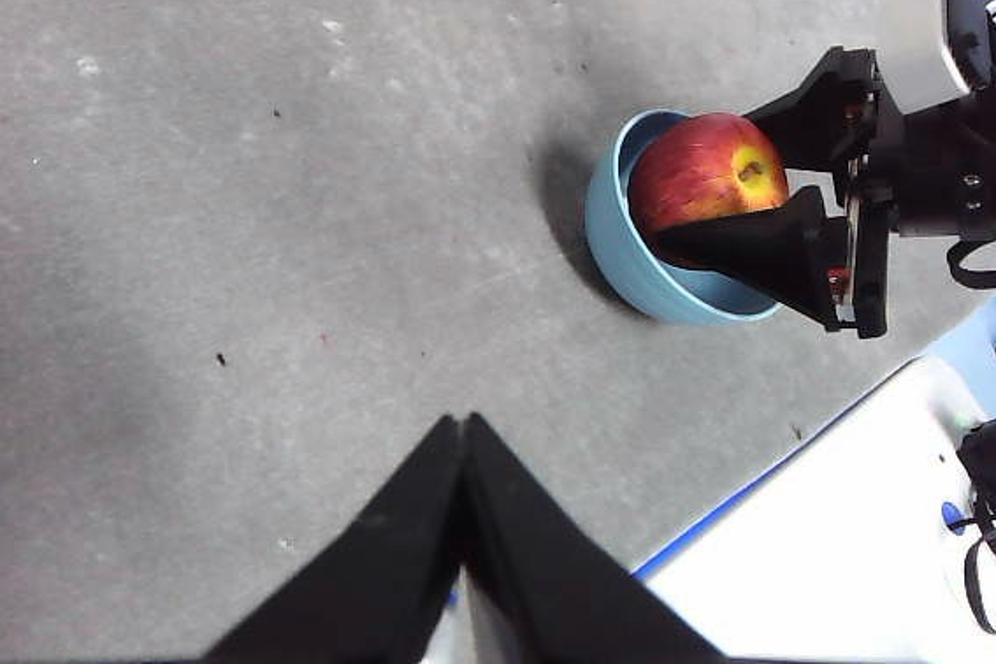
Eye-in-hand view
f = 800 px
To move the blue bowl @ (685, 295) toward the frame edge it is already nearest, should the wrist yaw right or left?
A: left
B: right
A
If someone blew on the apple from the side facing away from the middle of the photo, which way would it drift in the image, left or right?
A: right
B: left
B
